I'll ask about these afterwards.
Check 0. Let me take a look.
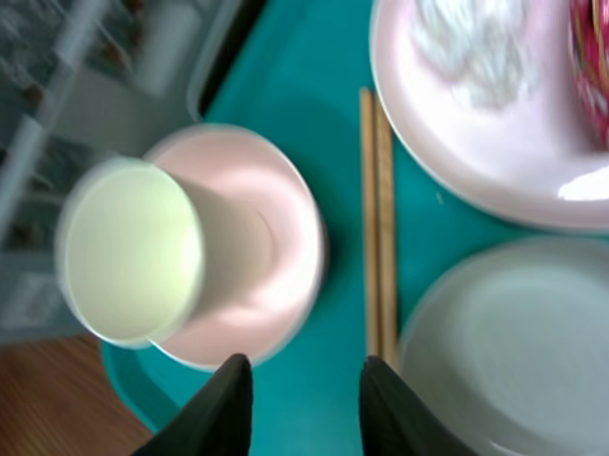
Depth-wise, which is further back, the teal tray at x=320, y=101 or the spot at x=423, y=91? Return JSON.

{"estimate": "teal tray at x=320, y=101"}

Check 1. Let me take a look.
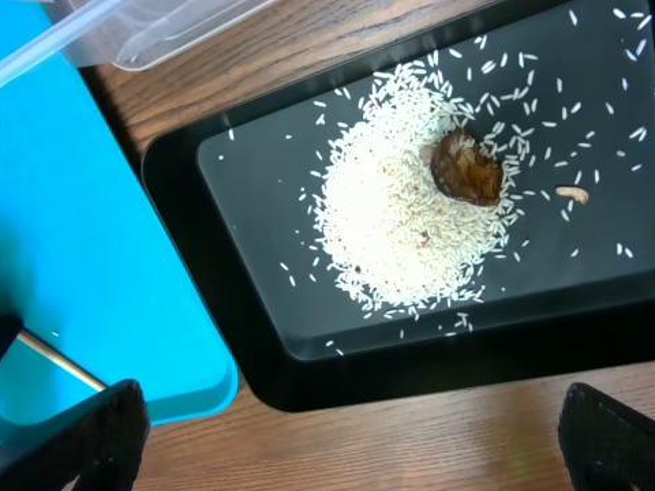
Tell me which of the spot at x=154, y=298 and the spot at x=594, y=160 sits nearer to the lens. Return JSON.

{"estimate": "spot at x=594, y=160"}

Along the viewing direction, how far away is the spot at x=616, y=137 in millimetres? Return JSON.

{"estimate_mm": 213}

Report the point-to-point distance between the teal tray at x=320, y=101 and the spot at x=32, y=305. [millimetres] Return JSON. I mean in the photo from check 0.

{"estimate_mm": 192}

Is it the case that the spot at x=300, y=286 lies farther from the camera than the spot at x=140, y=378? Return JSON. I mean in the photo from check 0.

{"estimate": false}

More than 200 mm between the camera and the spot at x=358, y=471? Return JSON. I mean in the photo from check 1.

{"estimate": true}

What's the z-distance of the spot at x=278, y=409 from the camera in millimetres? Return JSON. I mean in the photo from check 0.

{"estimate_mm": 237}

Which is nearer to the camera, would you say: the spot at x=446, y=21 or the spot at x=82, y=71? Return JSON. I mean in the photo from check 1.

{"estimate": "spot at x=446, y=21"}

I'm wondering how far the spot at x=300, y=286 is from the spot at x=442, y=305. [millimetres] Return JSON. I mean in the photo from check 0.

{"estimate_mm": 74}

